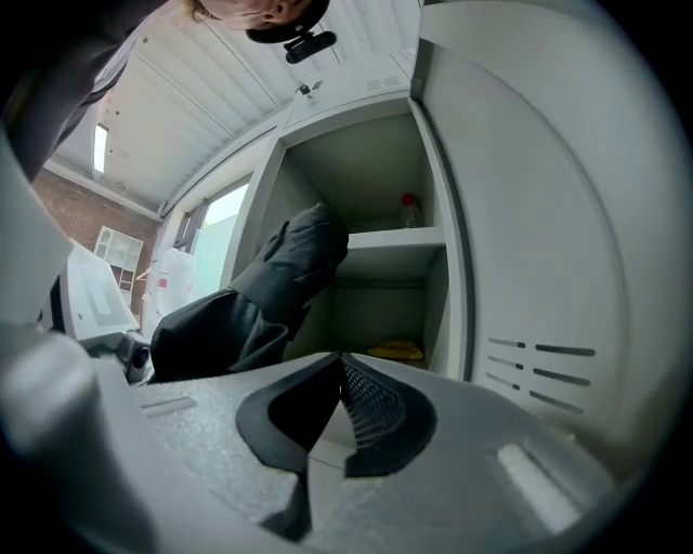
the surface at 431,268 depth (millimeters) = 319
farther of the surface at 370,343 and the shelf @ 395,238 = surface at 370,343
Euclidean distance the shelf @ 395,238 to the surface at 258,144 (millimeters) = 2015
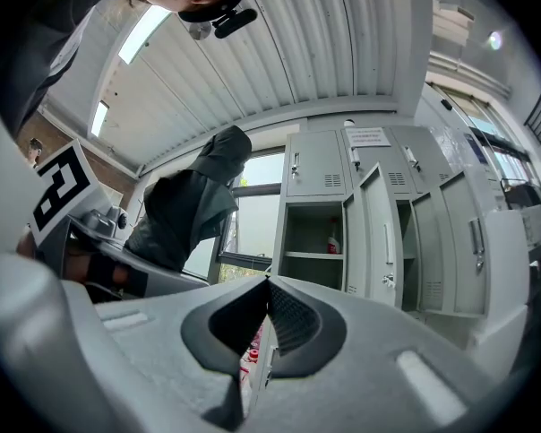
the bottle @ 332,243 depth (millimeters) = 715
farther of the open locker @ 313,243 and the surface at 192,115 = surface at 192,115
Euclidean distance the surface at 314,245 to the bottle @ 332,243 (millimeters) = 180
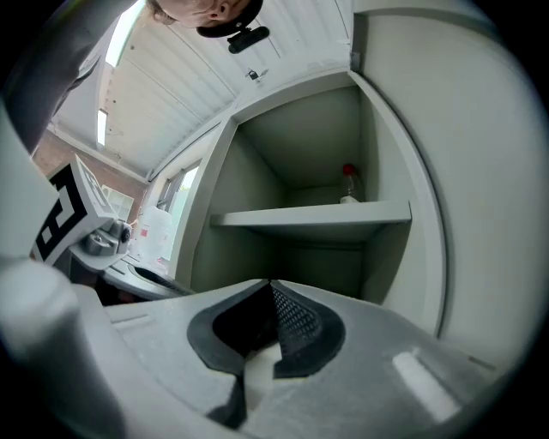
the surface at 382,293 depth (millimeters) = 160
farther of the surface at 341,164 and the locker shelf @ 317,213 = surface at 341,164
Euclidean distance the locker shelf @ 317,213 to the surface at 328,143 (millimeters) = 268
